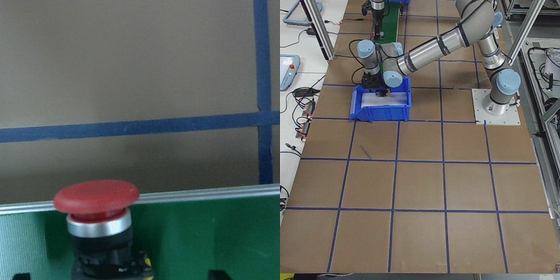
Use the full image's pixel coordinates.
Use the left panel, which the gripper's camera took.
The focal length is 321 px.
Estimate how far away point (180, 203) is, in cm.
16.7
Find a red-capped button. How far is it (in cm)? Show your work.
Location: (96, 208)
Edges: (54, 197), (138, 197)
Span in the image = 138 - 54 = 84 px
Actual span ~ 4.0 cm
Distance = focal length * actual span / span in the image = 321 * 4.0 / 84 = 15.3 cm
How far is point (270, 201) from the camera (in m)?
0.166
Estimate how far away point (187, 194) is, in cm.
17.2
